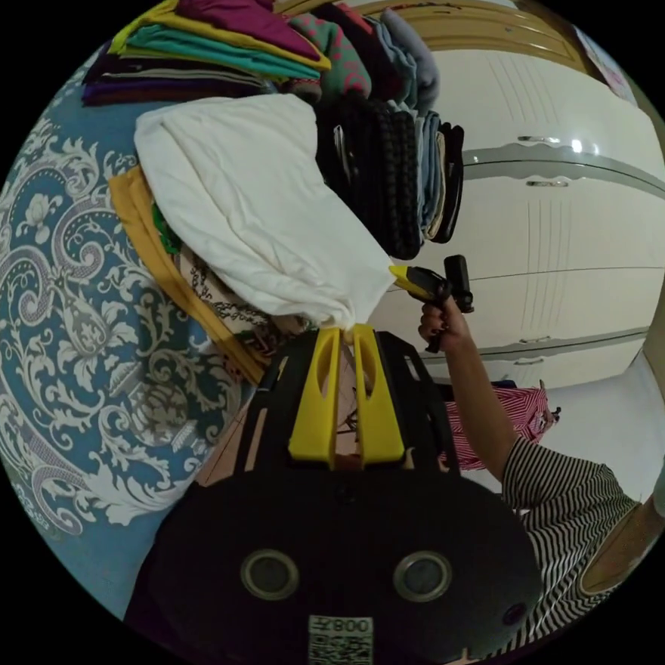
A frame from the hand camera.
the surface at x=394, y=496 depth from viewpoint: 4 centimetres.
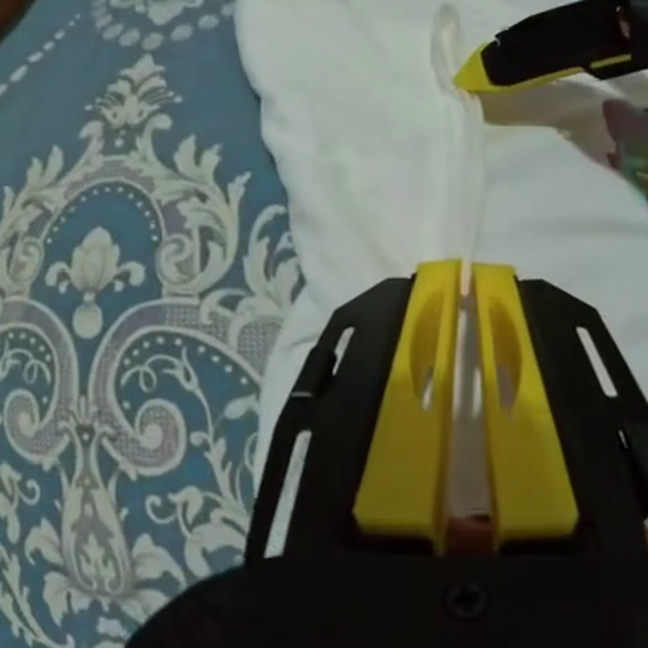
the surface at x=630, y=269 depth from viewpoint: 28 centimetres.
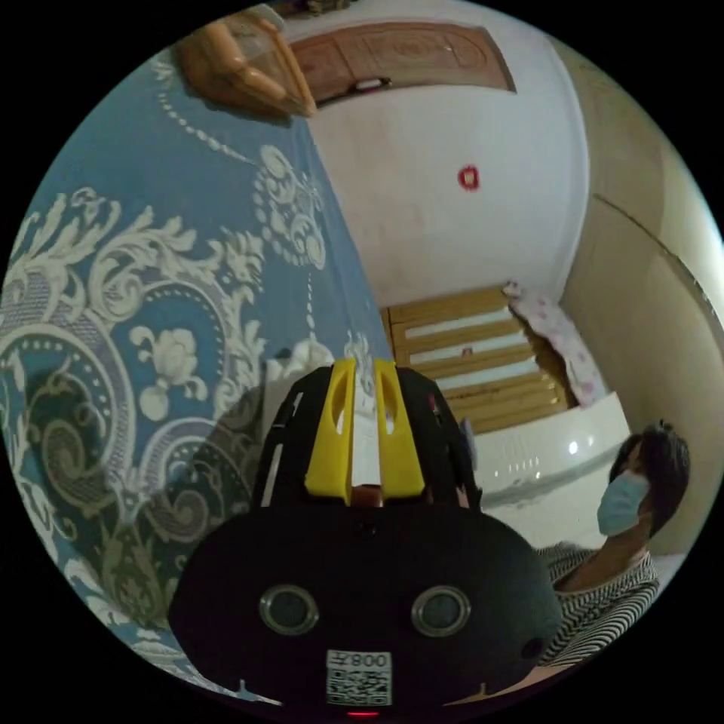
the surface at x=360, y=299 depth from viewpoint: 84 centimetres.
